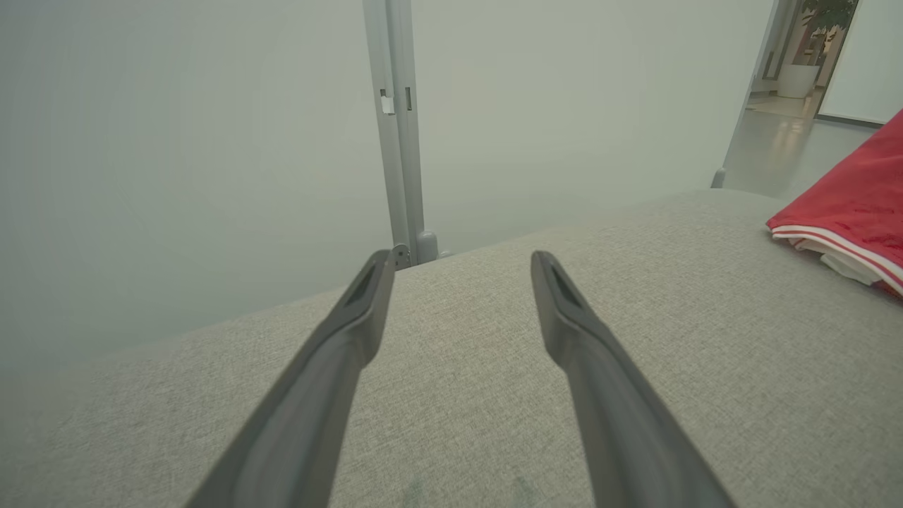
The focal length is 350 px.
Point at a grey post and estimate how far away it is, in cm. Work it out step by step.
Location: (396, 127)
Edges: (378, 135), (418, 130)
Apparent span = √((418 − 378)² + (135 − 130)²) = 40 px
Real span ≈ 6.9 cm
Depth = focal length × real span / apparent span = 350 × 6.9 / 40 = 60.4 cm
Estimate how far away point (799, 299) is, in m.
0.27
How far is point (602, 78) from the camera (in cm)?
69.2
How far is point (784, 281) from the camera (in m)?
0.29
